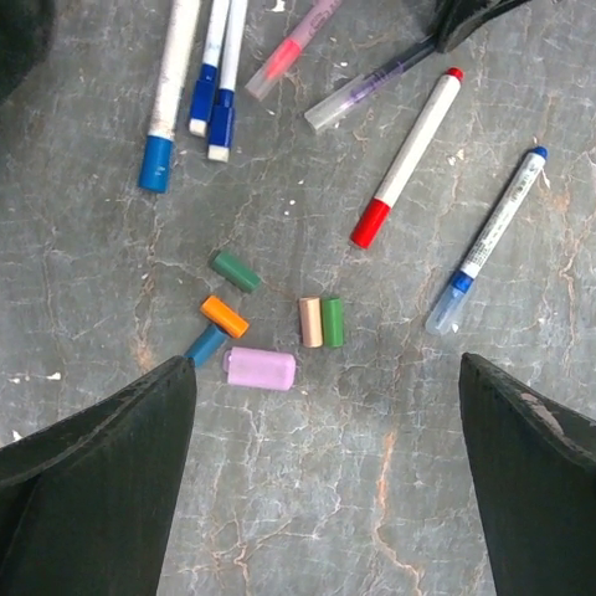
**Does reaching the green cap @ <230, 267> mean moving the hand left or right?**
Left, I think.

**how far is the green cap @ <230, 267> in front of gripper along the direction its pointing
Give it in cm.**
Still 14.4 cm.

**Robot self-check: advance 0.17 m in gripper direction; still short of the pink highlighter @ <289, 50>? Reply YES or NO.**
YES.

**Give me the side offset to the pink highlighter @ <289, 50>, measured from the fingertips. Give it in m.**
That's 0.022 m left.

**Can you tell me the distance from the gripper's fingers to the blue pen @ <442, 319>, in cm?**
approx 20.7 cm

